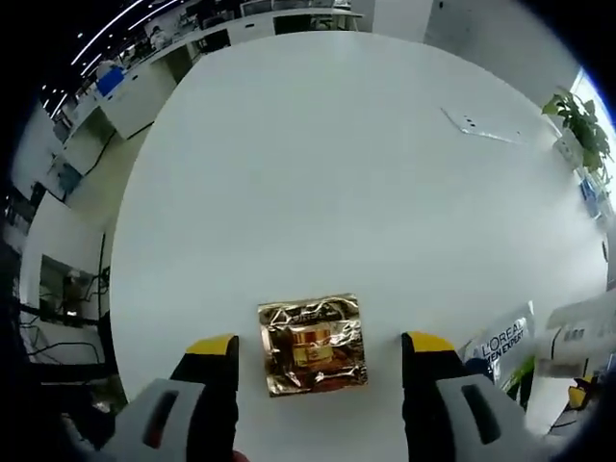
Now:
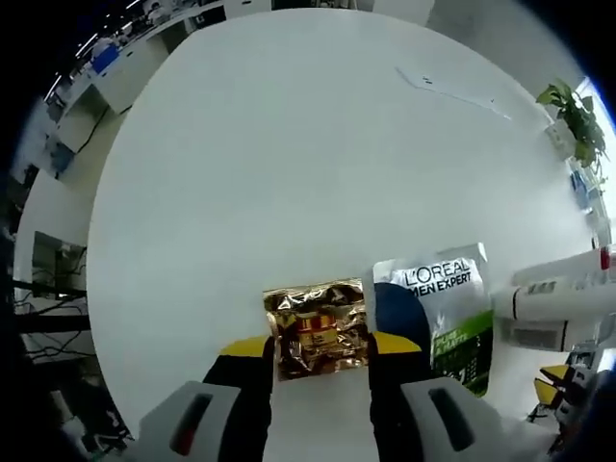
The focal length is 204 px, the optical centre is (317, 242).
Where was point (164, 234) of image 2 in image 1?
[227, 332]
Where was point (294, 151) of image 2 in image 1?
[380, 230]
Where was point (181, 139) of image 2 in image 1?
[223, 199]
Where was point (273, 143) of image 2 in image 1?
[355, 219]
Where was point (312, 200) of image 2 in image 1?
[408, 291]
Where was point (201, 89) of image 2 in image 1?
[235, 127]
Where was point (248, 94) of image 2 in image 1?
[303, 143]
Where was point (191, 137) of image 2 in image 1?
[238, 198]
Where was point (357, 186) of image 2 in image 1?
[445, 269]
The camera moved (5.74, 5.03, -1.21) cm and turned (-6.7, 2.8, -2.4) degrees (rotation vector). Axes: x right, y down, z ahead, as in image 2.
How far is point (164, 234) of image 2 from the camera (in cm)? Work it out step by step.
Match in image 1: (227, 332)
Lens distortion: too large to triangulate
Depth: about 13.1 cm
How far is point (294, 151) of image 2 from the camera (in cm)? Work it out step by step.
Match in image 1: (380, 230)
Lens distortion: too large to triangulate
Depth: about 15.1 cm
